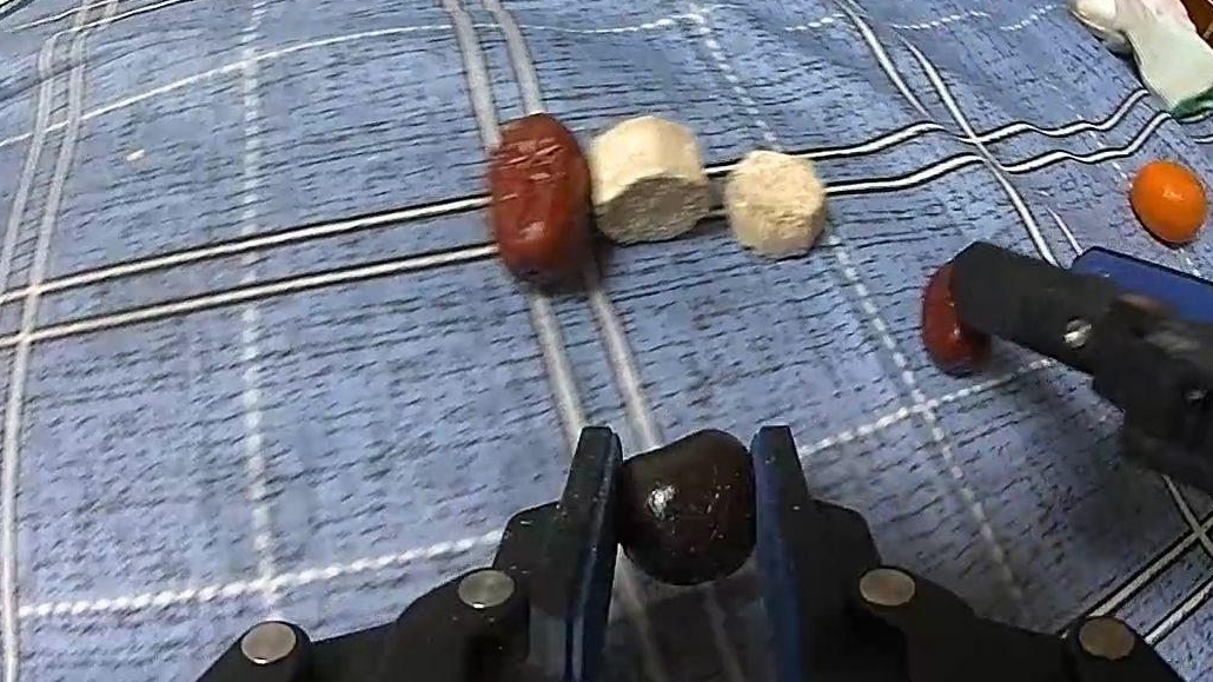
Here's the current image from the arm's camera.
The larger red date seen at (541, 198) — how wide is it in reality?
0.9 inches
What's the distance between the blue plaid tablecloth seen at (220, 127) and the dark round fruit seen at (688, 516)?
6.9 inches
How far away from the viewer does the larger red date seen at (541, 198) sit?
6.4 inches
